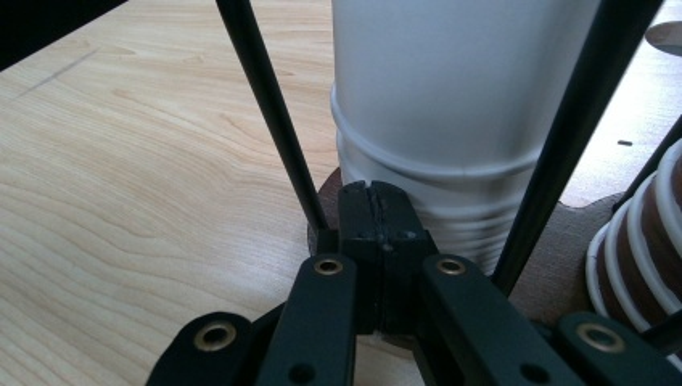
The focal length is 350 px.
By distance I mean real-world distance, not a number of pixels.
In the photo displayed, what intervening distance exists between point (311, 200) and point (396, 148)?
0.04 m

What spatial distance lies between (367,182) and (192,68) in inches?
10.27

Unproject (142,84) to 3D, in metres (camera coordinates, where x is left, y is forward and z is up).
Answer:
(0.164, 0.288, 0.090)

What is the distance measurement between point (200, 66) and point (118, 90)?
69 millimetres

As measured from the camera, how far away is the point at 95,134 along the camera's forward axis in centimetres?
25.0

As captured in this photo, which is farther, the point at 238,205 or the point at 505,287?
the point at 238,205

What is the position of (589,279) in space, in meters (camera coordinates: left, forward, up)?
(-0.085, 0.118, -0.029)

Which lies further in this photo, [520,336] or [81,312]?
[81,312]

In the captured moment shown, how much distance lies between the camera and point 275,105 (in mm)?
87

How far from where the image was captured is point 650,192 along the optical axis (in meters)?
0.10

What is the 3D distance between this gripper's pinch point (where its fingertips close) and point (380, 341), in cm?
5.4

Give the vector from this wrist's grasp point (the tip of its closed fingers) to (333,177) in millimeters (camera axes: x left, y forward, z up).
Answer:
(12, 63, 14)

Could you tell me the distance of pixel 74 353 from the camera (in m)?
0.15

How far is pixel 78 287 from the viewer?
167 mm

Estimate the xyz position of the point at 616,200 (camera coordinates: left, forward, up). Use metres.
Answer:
(-0.117, 0.147, -0.003)

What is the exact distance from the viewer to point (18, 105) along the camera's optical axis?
29.3 cm

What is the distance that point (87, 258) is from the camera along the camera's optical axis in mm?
178

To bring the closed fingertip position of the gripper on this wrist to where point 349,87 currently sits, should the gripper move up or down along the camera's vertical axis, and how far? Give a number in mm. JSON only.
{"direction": "up", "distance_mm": 30}

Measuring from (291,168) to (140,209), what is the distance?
0.439 ft

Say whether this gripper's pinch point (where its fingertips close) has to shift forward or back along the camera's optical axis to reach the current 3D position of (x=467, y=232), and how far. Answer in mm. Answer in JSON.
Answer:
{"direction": "back", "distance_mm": 19}

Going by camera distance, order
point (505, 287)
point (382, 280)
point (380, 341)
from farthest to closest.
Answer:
point (380, 341)
point (505, 287)
point (382, 280)

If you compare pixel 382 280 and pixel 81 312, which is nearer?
pixel 382 280

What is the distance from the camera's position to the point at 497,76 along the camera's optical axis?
70 millimetres

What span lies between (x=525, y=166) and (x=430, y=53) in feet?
0.12

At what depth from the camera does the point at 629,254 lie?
100 millimetres

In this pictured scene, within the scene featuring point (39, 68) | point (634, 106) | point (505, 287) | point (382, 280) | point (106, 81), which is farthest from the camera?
point (39, 68)

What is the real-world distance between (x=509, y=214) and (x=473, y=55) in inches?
1.86
